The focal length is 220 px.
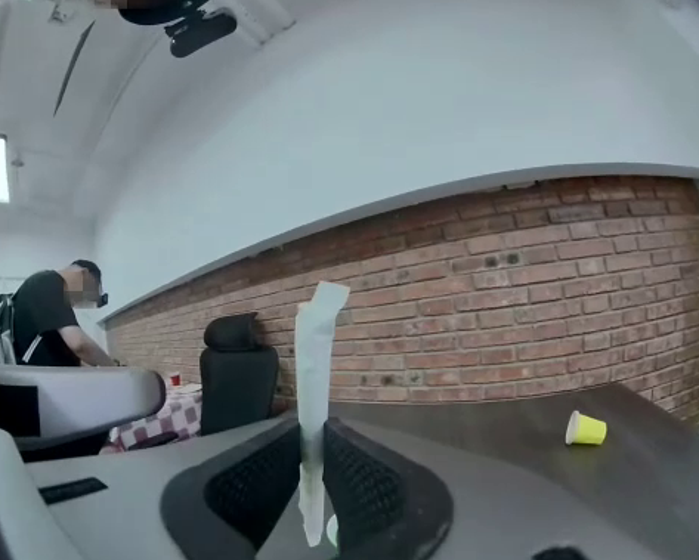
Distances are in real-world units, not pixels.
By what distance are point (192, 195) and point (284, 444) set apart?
1317 mm

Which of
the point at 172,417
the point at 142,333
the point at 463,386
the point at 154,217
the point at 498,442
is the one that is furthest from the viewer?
the point at 142,333

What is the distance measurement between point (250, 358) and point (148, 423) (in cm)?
56.2

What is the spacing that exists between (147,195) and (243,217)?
121.7 centimetres

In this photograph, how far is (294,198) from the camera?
2.444 feet

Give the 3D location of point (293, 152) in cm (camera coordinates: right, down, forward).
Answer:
(-19.4, -47.8, 76.6)

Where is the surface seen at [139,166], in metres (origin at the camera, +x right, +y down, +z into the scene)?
(-1.795, -1.098, 1.378)

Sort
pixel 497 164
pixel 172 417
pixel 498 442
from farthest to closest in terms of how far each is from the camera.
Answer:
1. pixel 172 417
2. pixel 497 164
3. pixel 498 442

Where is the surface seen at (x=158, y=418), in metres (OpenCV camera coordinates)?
(-0.812, 0.590, 0.632)

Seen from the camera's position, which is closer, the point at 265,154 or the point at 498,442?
the point at 498,442

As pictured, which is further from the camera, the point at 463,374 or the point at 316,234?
the point at 316,234

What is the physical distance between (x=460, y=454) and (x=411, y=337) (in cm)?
37.3

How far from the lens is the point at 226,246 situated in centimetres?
85.3

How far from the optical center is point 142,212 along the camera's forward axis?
125.3 centimetres

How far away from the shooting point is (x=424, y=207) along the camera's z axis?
721 mm

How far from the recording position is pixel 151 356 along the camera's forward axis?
51.95 inches

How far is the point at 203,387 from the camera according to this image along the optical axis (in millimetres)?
817

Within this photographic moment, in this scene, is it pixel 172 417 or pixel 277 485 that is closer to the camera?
pixel 277 485

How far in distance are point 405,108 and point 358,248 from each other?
1.598 ft

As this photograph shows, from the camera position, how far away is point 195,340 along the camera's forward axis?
1086 millimetres

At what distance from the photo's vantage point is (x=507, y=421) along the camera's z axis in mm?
455

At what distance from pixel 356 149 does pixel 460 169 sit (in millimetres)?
314

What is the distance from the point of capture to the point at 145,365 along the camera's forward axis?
1.37 meters
